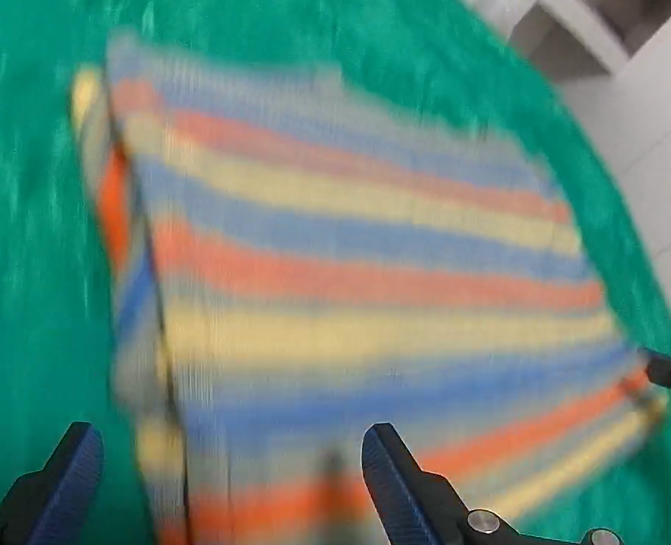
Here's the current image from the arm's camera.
Comparing how far the striped garment near x=339, y=324 and the spot at x=142, y=280 are from the camera, the nearer is the spot at x=142, y=280.
The camera is separated from the spot at x=408, y=369 by 0.174 meters.
From the lens, the spot at x=233, y=304 is about 0.143 meters away.
